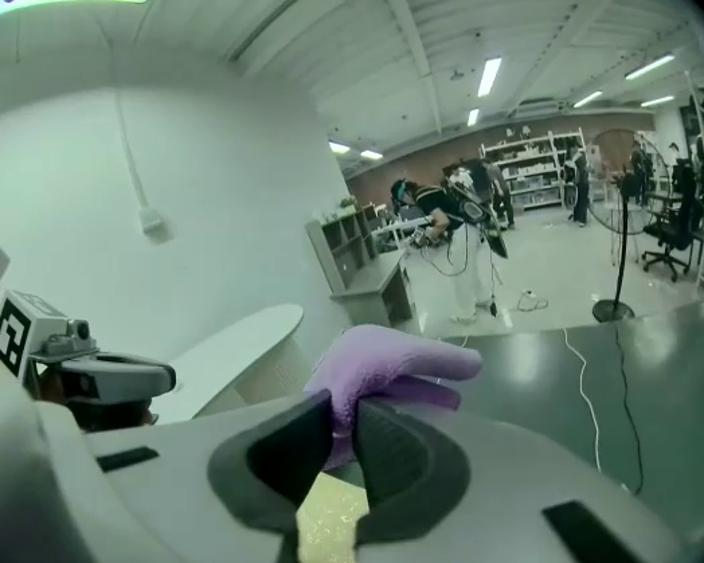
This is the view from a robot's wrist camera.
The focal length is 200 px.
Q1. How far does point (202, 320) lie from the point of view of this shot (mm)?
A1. 807

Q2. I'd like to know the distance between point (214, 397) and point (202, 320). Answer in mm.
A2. 586

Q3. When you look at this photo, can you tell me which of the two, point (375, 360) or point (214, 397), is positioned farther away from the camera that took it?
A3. point (214, 397)

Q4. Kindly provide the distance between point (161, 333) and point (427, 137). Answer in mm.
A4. 6103

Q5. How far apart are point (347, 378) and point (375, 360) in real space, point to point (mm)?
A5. 17

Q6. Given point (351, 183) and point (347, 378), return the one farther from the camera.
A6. point (351, 183)

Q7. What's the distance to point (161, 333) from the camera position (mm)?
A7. 642

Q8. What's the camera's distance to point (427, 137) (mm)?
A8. 4462

